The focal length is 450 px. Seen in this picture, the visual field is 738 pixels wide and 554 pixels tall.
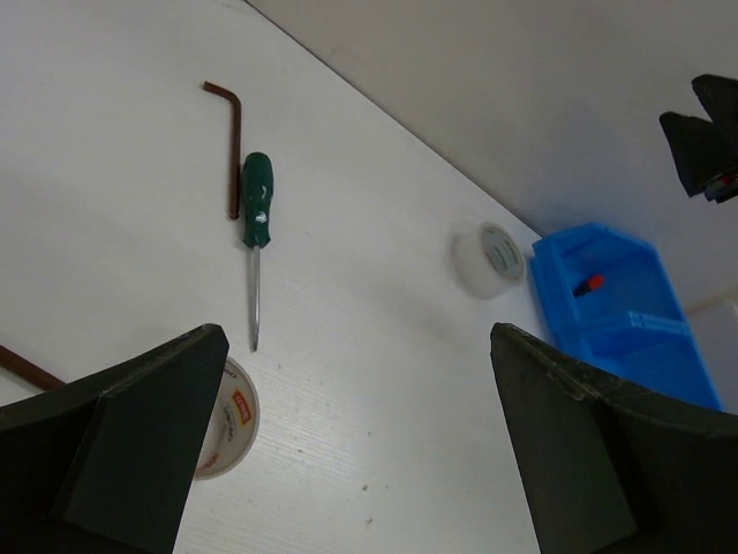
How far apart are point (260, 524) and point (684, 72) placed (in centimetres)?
65.9

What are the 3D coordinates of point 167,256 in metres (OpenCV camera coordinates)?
(-0.169, -0.022, 0.371)

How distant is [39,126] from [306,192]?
0.778ft

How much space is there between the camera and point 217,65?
1.602 ft

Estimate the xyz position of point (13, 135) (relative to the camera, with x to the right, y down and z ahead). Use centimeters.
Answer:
(-27.2, -11.2, 33.8)

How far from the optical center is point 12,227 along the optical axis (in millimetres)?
313

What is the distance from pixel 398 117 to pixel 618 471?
63.4cm

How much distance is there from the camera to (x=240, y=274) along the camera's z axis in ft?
1.331

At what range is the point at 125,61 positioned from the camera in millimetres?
421

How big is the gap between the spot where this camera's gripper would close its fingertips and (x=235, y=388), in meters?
0.215

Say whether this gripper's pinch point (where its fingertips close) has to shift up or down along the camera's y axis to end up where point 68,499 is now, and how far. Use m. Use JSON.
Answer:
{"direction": "down", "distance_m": 0.020}

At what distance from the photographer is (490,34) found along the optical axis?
53.8 cm

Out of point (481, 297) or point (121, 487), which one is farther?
point (481, 297)

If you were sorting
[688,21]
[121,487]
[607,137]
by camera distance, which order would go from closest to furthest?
1. [121,487]
2. [688,21]
3. [607,137]

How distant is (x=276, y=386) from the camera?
38.3cm

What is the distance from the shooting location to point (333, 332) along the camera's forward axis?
44.1cm

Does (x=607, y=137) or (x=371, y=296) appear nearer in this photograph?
(x=371, y=296)

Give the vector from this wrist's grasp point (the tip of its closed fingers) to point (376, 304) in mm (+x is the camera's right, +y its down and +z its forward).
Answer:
(10, 6, 339)

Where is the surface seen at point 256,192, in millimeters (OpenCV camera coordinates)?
(-109, -86, 424)

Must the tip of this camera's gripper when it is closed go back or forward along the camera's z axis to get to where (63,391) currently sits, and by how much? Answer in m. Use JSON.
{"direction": "back", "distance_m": 0.060}

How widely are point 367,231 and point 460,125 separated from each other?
0.240 m

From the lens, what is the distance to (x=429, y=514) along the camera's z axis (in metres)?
0.422

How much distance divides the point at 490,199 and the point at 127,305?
0.554 meters

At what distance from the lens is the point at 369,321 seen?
47.2 centimetres

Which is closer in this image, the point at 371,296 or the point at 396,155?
the point at 371,296

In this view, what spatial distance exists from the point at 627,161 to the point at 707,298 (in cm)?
39.1

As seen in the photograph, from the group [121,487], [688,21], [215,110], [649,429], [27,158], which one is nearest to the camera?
[649,429]
